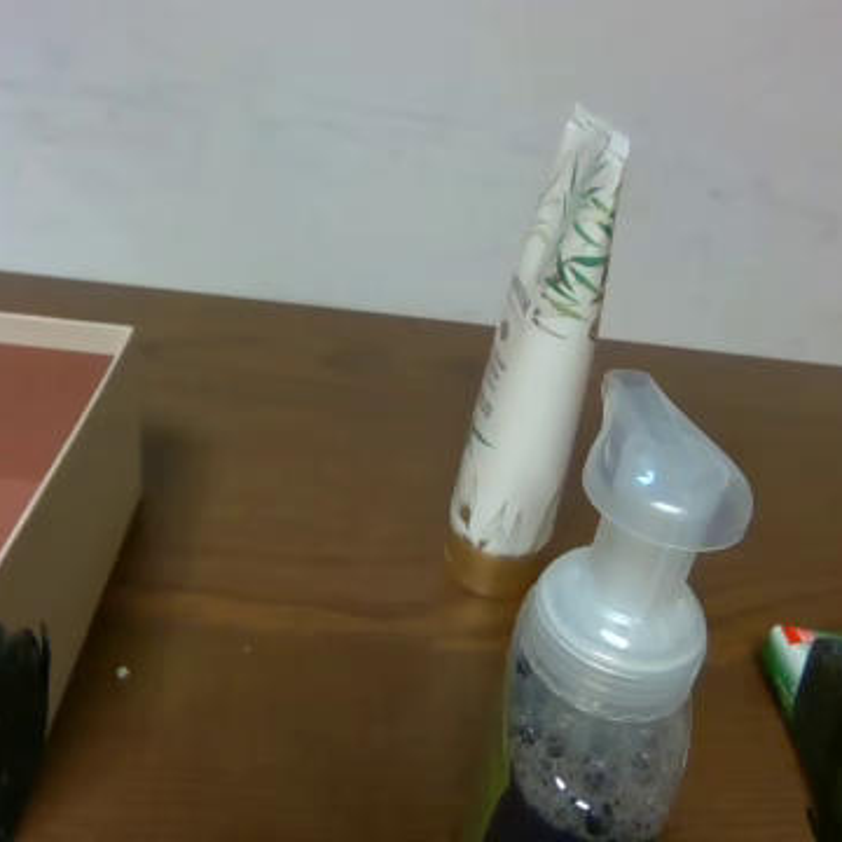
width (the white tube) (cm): 4.1
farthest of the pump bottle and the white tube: white tube
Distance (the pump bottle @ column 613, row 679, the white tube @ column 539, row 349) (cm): 14.9
